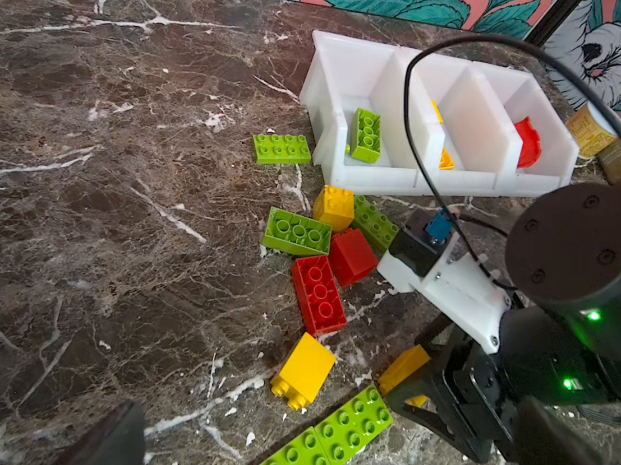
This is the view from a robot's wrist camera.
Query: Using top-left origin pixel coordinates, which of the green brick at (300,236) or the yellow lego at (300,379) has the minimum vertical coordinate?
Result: the green brick
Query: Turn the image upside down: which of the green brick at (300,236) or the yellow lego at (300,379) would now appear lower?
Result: the green brick
